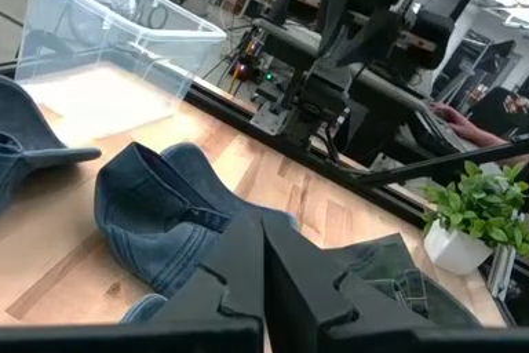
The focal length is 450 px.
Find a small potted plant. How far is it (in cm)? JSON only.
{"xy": [475, 221], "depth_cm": 56.2}
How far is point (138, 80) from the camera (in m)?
0.51
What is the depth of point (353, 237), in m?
0.57
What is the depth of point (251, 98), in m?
0.78
